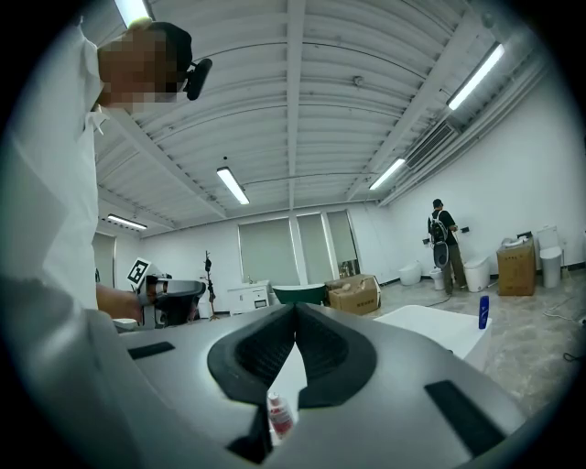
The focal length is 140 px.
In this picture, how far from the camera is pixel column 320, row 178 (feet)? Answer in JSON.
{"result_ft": 9.9}
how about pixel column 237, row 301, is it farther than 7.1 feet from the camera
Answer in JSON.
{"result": true}
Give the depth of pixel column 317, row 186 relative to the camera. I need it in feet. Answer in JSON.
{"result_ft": 11.1}
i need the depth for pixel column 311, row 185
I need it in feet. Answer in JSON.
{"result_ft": 10.9}
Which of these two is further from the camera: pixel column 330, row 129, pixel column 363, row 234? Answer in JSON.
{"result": "pixel column 363, row 234"}
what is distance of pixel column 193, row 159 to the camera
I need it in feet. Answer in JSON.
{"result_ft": 5.9}
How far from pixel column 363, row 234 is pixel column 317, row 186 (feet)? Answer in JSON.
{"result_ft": 6.8}
